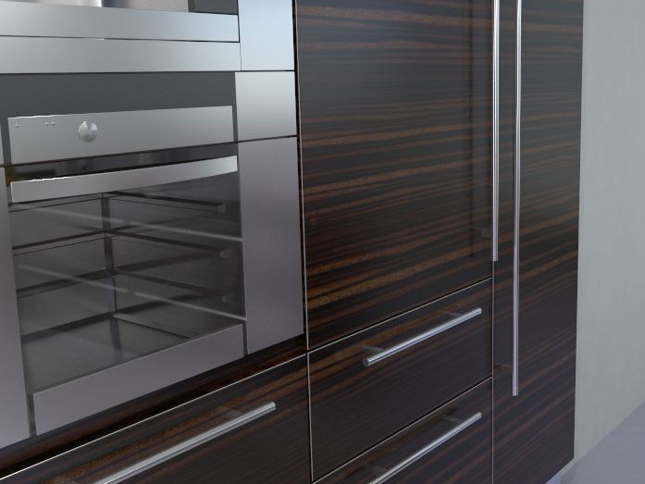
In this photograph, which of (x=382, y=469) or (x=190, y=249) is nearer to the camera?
(x=190, y=249)

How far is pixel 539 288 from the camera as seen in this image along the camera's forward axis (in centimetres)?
259

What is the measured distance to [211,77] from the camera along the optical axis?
1478mm

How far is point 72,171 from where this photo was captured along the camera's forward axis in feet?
4.23

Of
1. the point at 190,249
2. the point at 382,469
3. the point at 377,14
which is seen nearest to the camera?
the point at 190,249

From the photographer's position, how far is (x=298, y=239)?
1.70 meters

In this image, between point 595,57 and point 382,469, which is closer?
point 382,469

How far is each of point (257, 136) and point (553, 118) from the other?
1.31m

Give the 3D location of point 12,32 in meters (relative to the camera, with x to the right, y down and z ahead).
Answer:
(-0.44, -0.30, 1.19)

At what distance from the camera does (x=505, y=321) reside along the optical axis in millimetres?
2438

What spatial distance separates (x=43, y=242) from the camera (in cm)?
127

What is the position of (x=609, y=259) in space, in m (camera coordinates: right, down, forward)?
(1.13, 0.07, 3.18)

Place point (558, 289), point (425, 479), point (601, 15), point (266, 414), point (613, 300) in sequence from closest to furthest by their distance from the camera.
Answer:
point (266, 414)
point (425, 479)
point (558, 289)
point (601, 15)
point (613, 300)

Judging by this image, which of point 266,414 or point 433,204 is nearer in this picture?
point 266,414

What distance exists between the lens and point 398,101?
6.27ft

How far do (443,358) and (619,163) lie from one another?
4.71 ft

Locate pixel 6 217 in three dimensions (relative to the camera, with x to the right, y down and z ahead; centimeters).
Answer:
(-46, -4, 122)

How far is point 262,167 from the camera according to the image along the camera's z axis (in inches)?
62.9

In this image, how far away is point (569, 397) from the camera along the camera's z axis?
9.39 ft

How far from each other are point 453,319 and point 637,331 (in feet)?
5.70

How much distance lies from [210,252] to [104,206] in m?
0.25

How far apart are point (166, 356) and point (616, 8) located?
2321mm

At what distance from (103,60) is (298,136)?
1.57 feet
